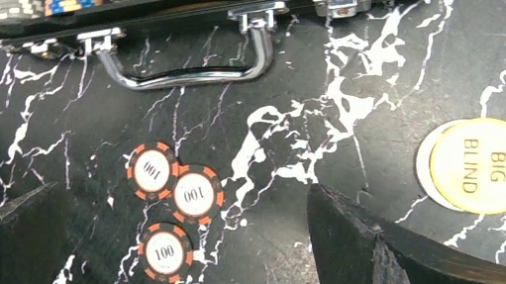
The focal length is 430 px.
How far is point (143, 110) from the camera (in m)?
0.30
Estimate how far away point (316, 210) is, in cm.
13.7
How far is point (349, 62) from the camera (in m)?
0.25
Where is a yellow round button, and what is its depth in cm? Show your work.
Position in the image: (484, 155)
Edge pixels: (485, 119), (485, 213)
Apparent span = 213 - 119 = 94 px
Physical span ≈ 4.8 cm
Distance = focal length · physical span / apparent span = 430 · 4.8 / 94 = 22.0 cm
